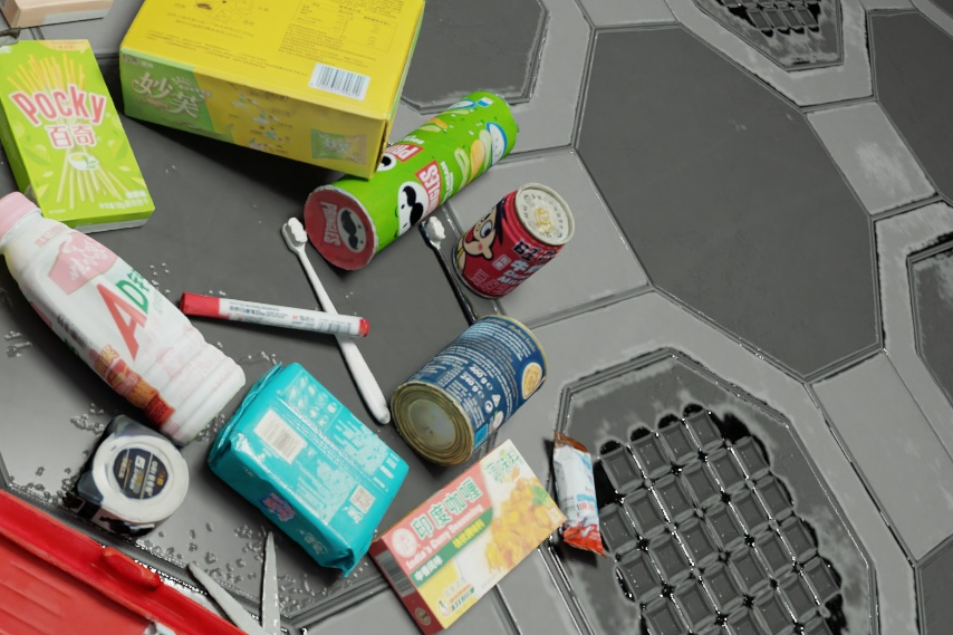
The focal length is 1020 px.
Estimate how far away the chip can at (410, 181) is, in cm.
87.8
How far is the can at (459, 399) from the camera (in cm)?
79.1
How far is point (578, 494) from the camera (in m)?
0.817
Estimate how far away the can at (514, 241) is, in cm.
87.8
